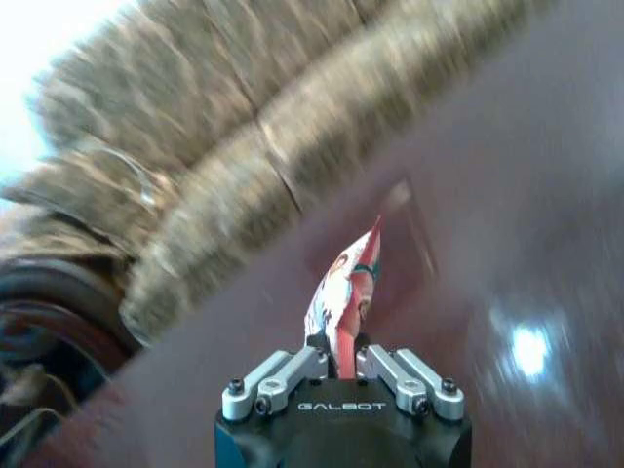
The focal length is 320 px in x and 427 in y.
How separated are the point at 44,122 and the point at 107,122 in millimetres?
223

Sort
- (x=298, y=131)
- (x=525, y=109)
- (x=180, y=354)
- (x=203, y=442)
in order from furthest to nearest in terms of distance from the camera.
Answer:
(x=298, y=131) → (x=180, y=354) → (x=525, y=109) → (x=203, y=442)

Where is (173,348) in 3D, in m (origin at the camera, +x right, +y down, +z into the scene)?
(-0.195, 0.112, 0.436)

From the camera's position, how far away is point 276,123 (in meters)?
1.052

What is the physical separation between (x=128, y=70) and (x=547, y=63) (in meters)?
1.316

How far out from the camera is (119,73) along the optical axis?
3.906ft

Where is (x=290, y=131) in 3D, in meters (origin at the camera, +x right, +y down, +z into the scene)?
(-0.070, -0.231, 0.903)

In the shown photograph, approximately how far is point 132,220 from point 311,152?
22.45 inches

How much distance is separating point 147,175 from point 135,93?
289mm

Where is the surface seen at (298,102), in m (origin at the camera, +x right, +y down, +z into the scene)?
(-0.052, -0.336, 1.040)

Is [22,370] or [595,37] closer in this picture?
[595,37]

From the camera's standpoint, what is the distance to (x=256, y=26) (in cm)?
123.9

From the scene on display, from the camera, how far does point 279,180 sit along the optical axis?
32.86 inches

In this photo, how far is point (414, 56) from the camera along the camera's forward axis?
0.813 meters

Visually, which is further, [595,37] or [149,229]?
[149,229]

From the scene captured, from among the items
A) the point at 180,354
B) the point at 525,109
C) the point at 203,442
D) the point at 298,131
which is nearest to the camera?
the point at 203,442

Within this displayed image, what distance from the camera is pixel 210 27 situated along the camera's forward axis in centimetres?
122.8

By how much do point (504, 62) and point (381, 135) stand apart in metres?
0.395

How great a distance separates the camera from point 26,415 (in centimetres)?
98.1

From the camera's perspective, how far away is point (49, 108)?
1.172 meters

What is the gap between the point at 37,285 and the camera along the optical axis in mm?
789

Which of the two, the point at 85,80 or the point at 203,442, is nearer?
the point at 203,442

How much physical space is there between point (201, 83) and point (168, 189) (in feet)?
1.190
